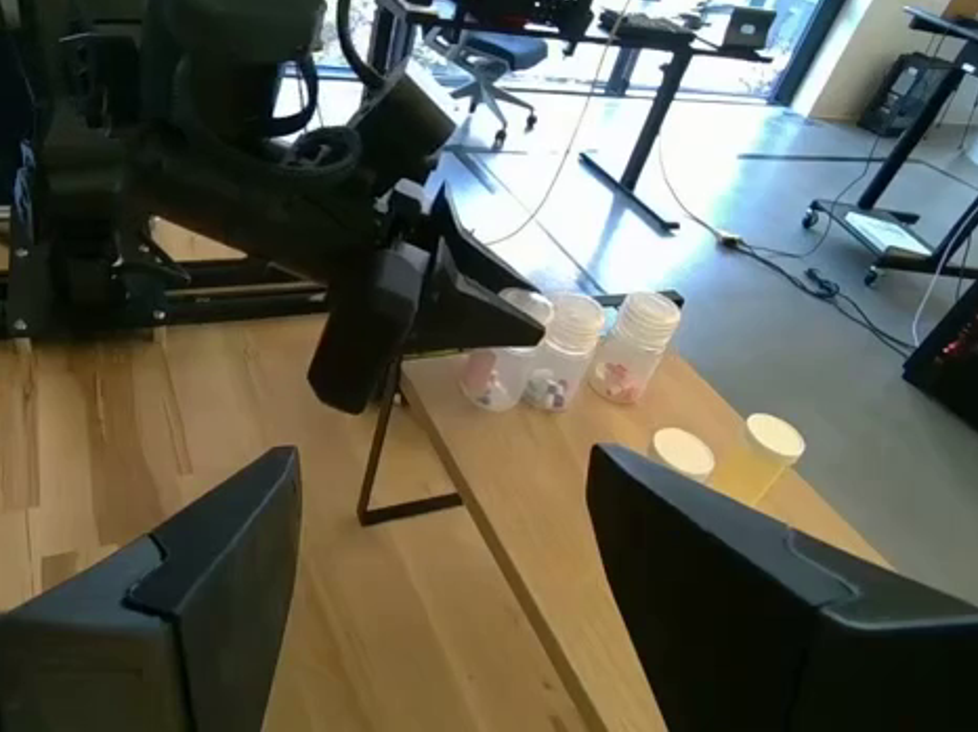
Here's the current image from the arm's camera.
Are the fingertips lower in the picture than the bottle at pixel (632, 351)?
Yes.
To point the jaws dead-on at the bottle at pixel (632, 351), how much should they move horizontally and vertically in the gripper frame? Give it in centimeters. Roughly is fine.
Move the gripper 12 centimeters right and 8 centimeters down.
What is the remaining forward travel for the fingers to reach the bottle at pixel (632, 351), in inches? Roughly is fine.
Roughly 10 inches ahead of the tips.
